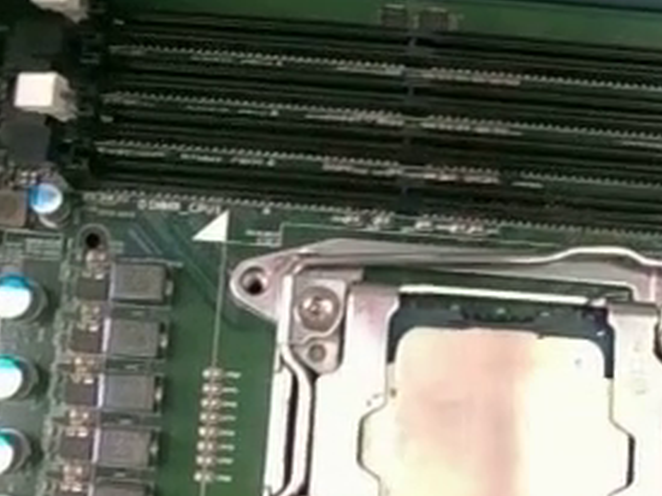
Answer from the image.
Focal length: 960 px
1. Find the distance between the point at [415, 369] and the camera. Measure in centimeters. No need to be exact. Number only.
18
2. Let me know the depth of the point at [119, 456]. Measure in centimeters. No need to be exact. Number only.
17
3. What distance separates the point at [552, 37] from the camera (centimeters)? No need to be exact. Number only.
20
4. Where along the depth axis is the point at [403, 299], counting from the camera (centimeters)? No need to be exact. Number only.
18
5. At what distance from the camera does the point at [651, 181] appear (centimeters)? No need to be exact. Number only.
19
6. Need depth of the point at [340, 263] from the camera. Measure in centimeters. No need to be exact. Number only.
18
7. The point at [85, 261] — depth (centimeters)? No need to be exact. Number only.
19
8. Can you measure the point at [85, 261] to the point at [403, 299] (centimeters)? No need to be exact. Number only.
6
